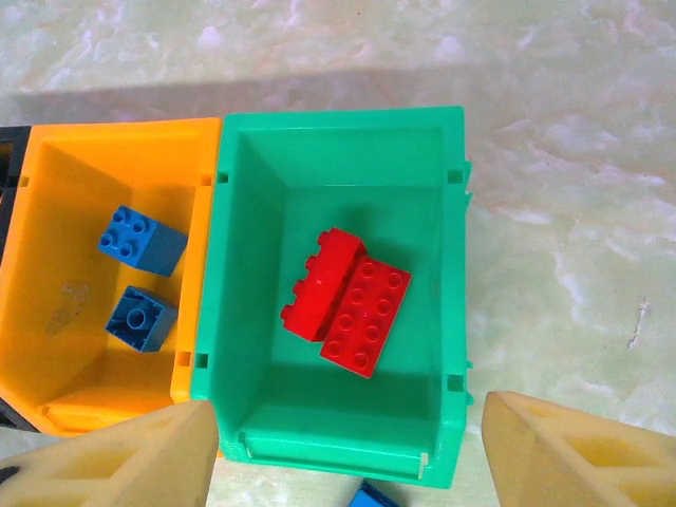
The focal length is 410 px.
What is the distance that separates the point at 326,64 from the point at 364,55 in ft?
0.092

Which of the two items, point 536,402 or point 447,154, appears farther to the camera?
point 447,154

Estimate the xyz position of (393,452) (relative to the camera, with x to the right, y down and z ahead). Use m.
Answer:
(0.025, 0.096, 0.198)

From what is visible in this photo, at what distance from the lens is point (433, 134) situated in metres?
0.197

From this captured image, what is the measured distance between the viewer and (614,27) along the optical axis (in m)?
0.261

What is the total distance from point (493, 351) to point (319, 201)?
0.467ft

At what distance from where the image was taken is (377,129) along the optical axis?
196 mm

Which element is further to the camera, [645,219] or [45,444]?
[45,444]

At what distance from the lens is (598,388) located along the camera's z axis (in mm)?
225

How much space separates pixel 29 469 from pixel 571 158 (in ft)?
0.927

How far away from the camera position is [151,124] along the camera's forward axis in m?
0.221

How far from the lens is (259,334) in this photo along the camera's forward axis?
0.239 m

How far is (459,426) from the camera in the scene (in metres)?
0.165

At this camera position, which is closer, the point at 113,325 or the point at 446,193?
the point at 446,193

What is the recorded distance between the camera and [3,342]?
0.703 ft

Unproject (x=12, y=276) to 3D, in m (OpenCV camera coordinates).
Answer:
(-0.176, 0.012, 0.218)

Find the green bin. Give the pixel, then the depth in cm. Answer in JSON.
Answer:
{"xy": [238, 265], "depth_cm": 20.9}

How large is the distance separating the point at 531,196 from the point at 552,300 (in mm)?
64
